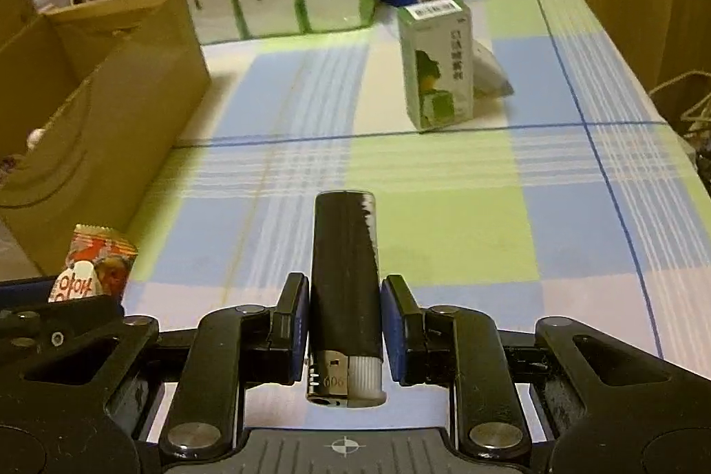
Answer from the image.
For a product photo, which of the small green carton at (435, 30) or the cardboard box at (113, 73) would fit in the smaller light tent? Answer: The small green carton.
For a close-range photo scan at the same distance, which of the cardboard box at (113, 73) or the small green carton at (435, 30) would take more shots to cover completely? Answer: The cardboard box.
